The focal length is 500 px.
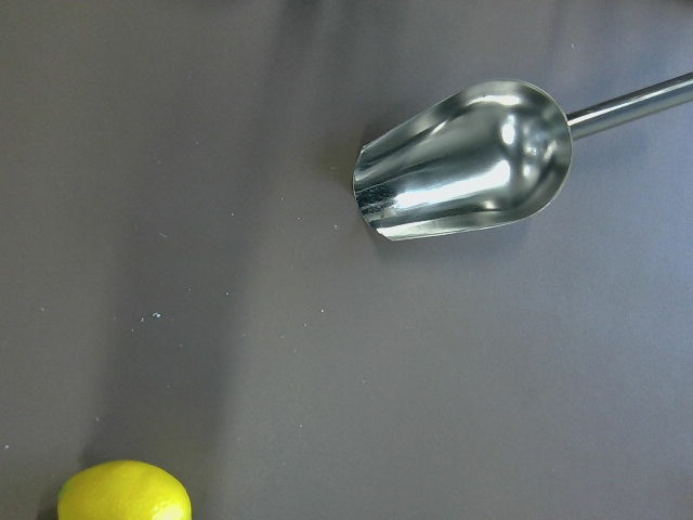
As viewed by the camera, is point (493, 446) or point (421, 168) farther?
point (493, 446)

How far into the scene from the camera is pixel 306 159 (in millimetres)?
366

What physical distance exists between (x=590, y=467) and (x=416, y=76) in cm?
32.9

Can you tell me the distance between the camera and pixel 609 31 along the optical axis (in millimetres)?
380

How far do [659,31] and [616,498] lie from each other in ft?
1.195

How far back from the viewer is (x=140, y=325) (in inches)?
14.20

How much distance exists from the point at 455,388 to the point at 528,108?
20.8 cm

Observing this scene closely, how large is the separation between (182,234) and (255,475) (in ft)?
0.606

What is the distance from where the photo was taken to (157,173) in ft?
1.176

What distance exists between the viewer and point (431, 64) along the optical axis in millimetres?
371

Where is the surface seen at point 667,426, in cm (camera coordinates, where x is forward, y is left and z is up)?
(39.3, -25.2, -13.2)

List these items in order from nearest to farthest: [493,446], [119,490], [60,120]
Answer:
[119,490]
[60,120]
[493,446]

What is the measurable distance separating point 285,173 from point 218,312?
0.112 m

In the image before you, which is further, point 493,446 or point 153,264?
point 493,446

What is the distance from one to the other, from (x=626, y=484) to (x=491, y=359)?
15.0 cm

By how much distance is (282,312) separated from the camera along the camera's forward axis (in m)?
0.368

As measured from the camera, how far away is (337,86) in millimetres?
366

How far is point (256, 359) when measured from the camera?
368 millimetres

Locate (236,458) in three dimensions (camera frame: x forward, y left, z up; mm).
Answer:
(369, 82, -148)

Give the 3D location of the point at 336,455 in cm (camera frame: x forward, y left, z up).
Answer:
(37.4, 0.9, -14.7)

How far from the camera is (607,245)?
385 mm

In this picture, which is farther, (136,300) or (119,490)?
(136,300)

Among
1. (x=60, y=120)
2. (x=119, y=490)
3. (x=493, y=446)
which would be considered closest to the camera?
(x=119, y=490)
